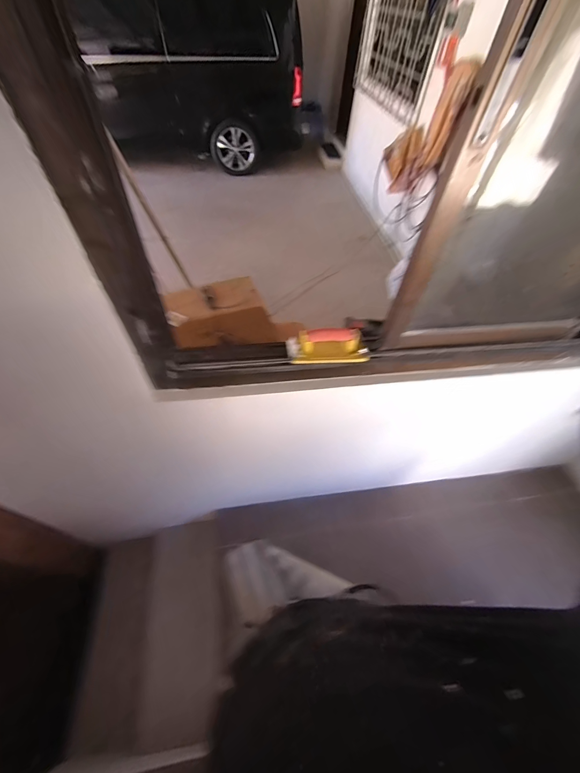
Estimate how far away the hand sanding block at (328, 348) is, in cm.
73.1
